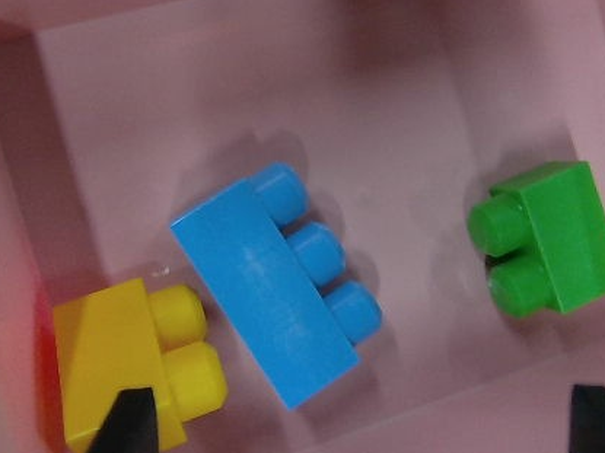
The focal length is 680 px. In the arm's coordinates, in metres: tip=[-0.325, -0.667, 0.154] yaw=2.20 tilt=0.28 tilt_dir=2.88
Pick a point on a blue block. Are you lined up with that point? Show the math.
Blue block: pixel (263, 276)
Going straight down, the gripper lands at: (280, 308)
Gap right in the picture ≈ -0.007 m
Gap up in the picture ≈ 0.014 m
Picture right, in the arm's axes = (cos(yaw), sin(yaw)) = (cos(2.20), sin(2.20)) = (-0.589, 0.808)
Picture up, in the arm's axes = (-sin(yaw), cos(yaw)) = (-0.808, -0.589)
Move = gap right × picture right + gap up × picture up = -0.007 × (-0.589, 0.808) + 0.014 × (-0.808, -0.589) = (-0.007, -0.014) m
Target = tip + move = (-0.325, -0.667) + (-0.007, -0.014) = (-0.332, -0.681) m
Length of the move = √((-0.007)² + (-0.014)²) = 0.016 m
Lined up (within 0.02 m)? 0.016 < 0.02, so yes
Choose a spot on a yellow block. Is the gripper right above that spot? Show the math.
Yellow block: pixel (124, 337)
Going straight down, the gripper lands at: (280, 308)
Gap right in the picture ≈ -0.064 m
Gap up in the picture ≈ -0.009 m
Picture right, in the arm's axes = (cos(yaw), sin(yaw)) = (cos(2.20), sin(2.20)) = (-0.589, 0.808)
Picture up, in the arm's axes = (-sin(yaw), cos(yaw)) = (-0.808, -0.589)
Move = gap right × picture right + gap up × picture up = -0.064 × (-0.589, 0.808) + (-0.009) × (-0.808, -0.589) = (0.045, -0.046) m
Target = tip + move = (-0.325, -0.667) + (0.045, -0.046) = (-0.280, -0.713) m
Length of the move = √(0.045² + (-0.046)²) = 0.064 m
Lined up (within 0.02 m)? 0.064 ≥ 0.02, so no
